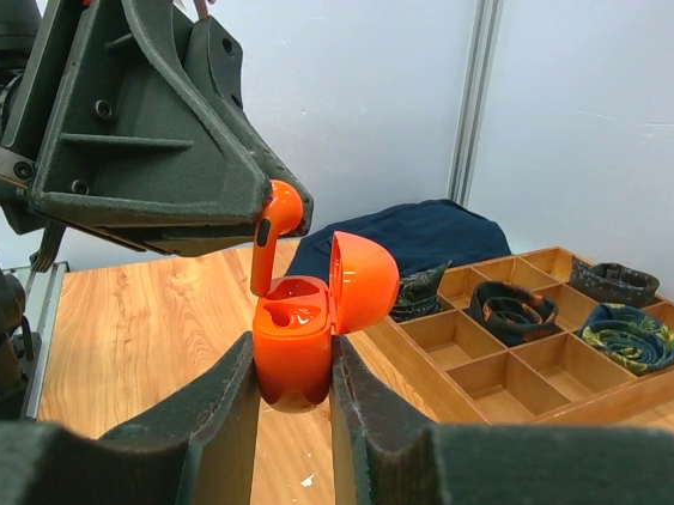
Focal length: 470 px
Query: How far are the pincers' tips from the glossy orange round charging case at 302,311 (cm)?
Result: 2.8 cm
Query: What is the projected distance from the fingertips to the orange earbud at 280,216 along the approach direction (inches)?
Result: 0.5 in
